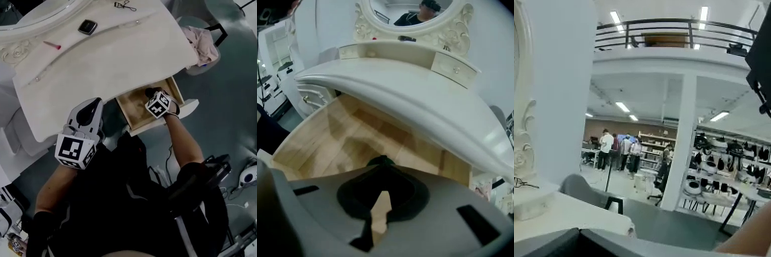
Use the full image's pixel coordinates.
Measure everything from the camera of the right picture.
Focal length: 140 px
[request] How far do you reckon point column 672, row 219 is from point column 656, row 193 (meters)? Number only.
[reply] 1.52
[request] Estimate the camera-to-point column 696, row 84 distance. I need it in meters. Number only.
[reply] 2.67
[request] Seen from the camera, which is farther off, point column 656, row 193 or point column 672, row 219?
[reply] point column 656, row 193
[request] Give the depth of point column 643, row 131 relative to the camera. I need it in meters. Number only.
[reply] 5.30
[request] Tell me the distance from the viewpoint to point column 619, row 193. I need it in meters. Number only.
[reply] 3.35
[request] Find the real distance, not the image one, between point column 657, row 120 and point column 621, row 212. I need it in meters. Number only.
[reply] 4.46
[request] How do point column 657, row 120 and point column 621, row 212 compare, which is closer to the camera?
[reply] point column 621, row 212
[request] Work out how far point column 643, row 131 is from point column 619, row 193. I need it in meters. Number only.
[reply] 2.49
